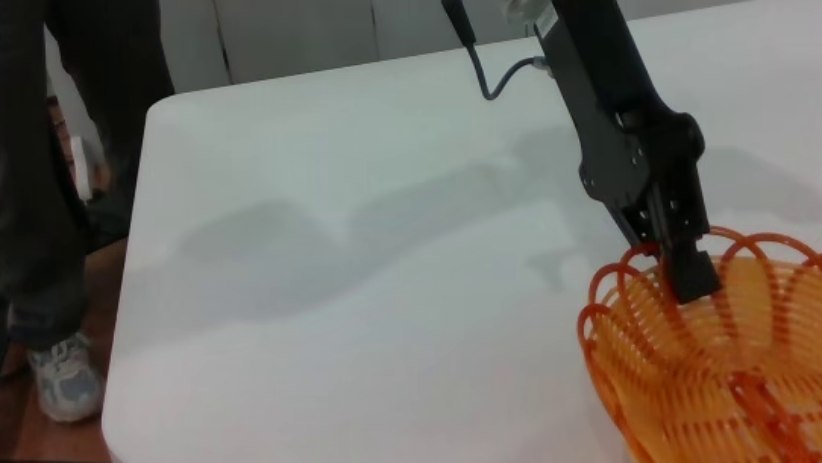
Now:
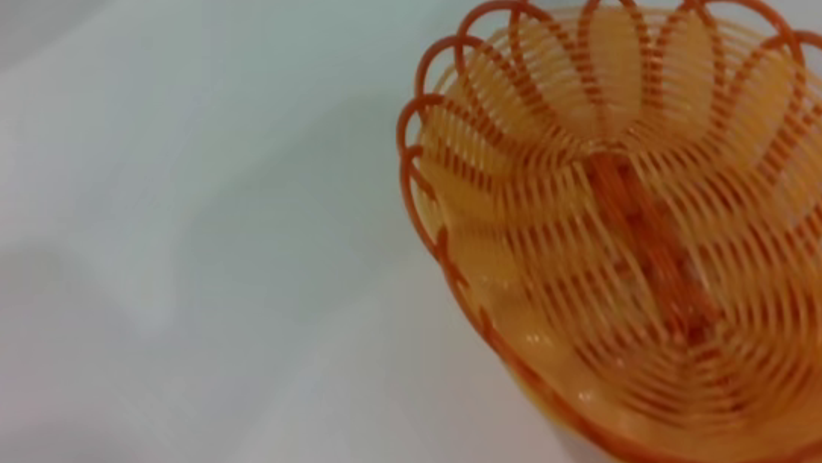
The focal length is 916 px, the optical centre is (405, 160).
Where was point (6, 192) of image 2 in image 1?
[243, 386]
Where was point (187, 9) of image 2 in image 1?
[403, 256]
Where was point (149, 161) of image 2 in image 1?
[364, 383]
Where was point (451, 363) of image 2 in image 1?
out of view
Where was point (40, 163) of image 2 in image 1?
[272, 366]
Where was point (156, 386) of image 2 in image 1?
out of view
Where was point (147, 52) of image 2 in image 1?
[368, 286]
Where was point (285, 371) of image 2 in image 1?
out of view
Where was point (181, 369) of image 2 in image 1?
out of view
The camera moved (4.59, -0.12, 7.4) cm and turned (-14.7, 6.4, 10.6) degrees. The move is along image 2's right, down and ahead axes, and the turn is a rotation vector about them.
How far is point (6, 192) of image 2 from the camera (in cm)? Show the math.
Match in image 1: (243, 386)
Lens distortion: small
Corrected for the turn = (243, 386) rotated by (14.7, -6.4, -10.6) degrees = (165, 185)
Shift in x = 165 - 6 = 159 px
Pixels from centre = 165 - 405 = -240 px
Depth = (focal length · move right - pixels from centre · move ahead) / shift = (916 · 4.59 - (-240) · 7.4) / 159 = (4204.44 - (-1776)) / 159 = 5980.44 / 159 = 37.6 cm
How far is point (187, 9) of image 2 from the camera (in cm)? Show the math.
Match in image 1: (403, 256)
Lens distortion: small
Corrected for the turn = (403, 256) rotated by (14.7, -6.4, -10.6) degrees = (296, 29)
Shift in x = 296 - 187 = 109 px
Pixels from centre = 296 - 405 = -109 px
Depth = (focal length · move right - pixels from centre · move ahead) / shift = (916 · 4.59 - (-109) · 7.4) / 109 = (4204.44 - (-806.6)) / 109 = 5011.04 / 109 = 46.0 cm
